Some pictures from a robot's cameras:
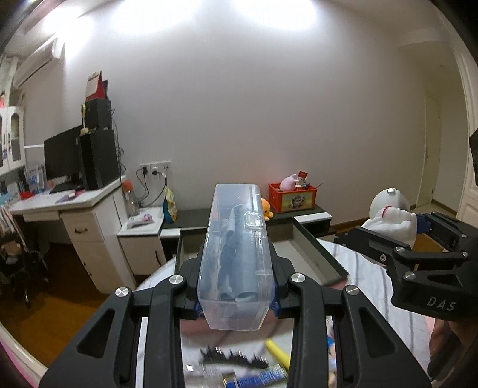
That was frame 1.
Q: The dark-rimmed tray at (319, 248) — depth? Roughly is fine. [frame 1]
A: 33 cm
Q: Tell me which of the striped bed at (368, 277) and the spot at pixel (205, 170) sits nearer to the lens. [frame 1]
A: the striped bed at (368, 277)
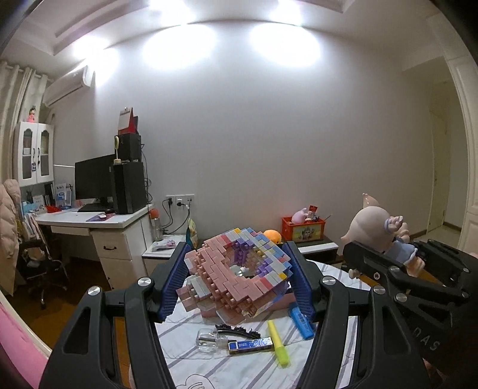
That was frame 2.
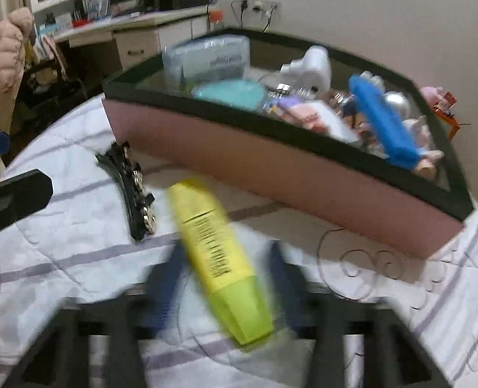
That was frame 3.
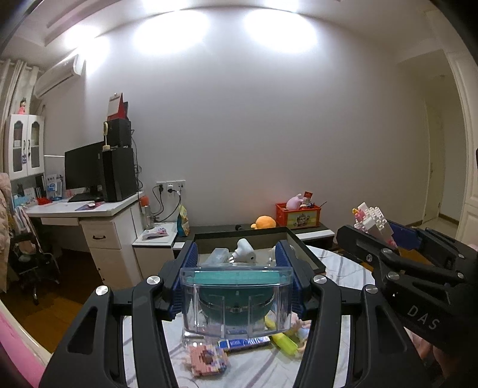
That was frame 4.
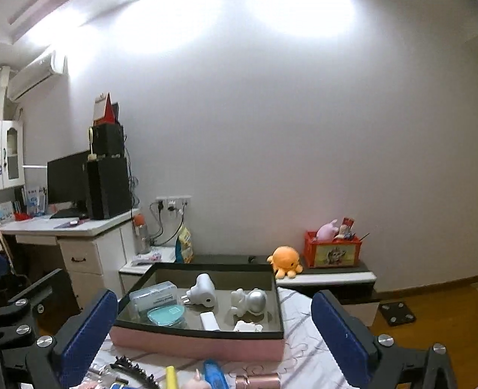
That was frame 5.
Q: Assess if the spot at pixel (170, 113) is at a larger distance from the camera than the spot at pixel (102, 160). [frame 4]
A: yes
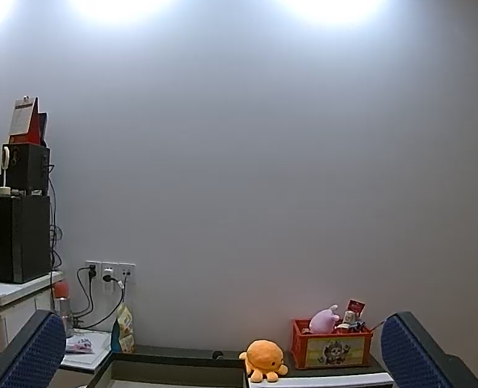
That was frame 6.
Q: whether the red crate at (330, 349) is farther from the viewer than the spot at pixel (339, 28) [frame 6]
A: no
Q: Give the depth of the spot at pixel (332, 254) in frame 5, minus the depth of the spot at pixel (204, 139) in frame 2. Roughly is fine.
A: -20 cm
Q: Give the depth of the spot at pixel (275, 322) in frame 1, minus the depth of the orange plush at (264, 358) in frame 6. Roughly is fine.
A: -114 cm
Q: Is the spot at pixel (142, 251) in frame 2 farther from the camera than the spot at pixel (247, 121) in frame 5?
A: no
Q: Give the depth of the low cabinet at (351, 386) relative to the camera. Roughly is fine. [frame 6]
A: 128 cm
